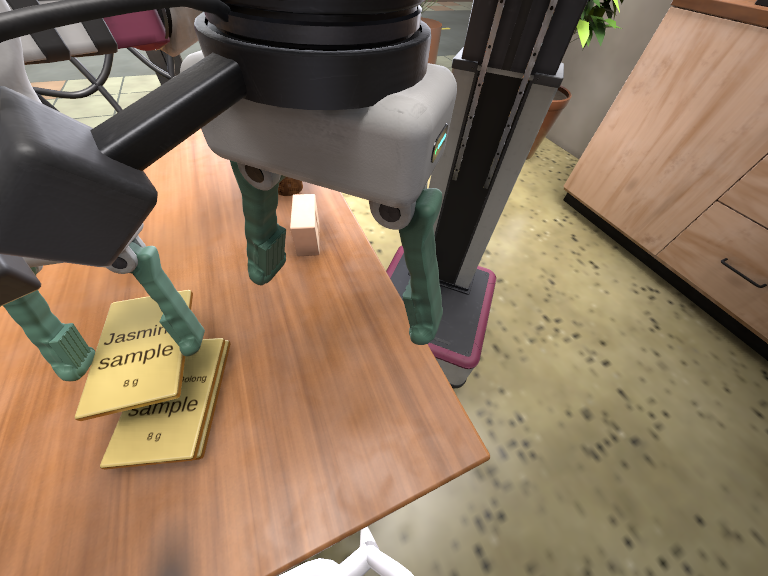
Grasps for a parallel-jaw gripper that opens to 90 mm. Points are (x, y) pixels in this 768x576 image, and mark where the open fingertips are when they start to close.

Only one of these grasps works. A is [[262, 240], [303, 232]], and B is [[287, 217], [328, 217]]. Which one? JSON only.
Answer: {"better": "B", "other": "finger_hits_object"}

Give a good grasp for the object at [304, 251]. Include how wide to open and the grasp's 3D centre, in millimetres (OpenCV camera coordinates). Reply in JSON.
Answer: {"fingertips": [[287, 229], [325, 228]], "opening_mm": 51, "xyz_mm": [-105, -81, 405]}

